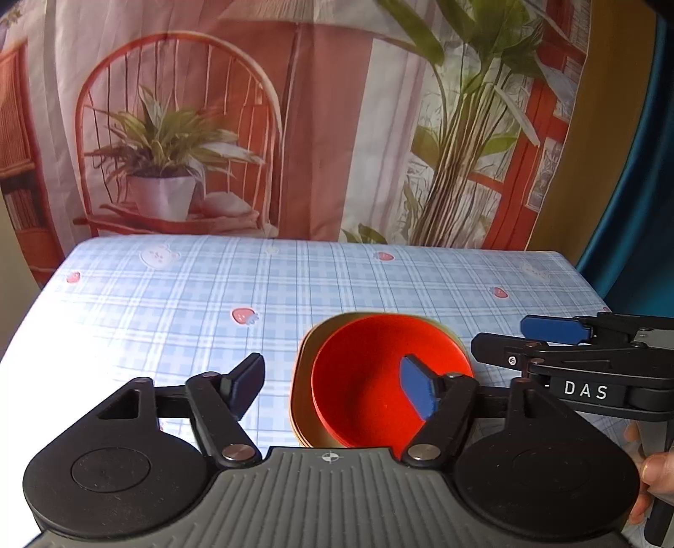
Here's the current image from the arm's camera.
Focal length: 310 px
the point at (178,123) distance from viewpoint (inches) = 16
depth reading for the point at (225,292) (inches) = 13
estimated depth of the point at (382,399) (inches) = 9
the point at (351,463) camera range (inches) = 2
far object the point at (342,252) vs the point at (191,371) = point at (342,252)
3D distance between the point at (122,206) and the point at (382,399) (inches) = 21
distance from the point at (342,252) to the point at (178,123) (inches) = 13
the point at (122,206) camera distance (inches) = 19
